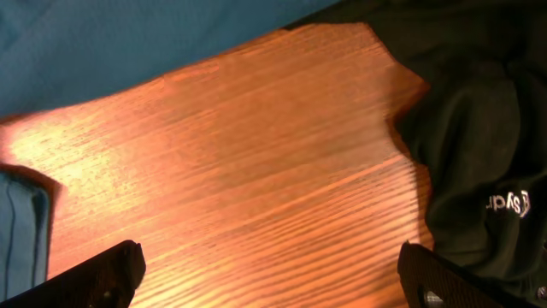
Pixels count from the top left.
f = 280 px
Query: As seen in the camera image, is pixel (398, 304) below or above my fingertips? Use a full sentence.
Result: Pixel (398, 304) appears below the fingertips in the camera image.
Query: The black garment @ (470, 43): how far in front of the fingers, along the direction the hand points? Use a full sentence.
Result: Along the gripper's pointing direction, the black garment @ (470, 43) lies ahead of the fingertips by 6.0 inches.
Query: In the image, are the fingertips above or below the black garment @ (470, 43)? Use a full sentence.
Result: In the image, the fingertips are below the black garment @ (470, 43).
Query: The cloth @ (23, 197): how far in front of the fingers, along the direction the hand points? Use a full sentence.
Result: Along the gripper's pointing direction, the cloth @ (23, 197) lies ahead of the fingertips by 4.3 inches.
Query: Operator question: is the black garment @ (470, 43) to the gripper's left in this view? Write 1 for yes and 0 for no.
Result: 0
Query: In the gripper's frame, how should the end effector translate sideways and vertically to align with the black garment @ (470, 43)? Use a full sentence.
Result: In the gripper's frame, pointing the fingers straight at the black garment @ (470, 43) calls for a shift of 5.9 inches right and 2.4 inches up.
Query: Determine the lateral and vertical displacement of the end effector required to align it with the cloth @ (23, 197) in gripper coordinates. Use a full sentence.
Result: Aligning the claw with the cloth @ (23, 197) in gripper coordinates takes 7.7 inches left and 2.0 inches down.
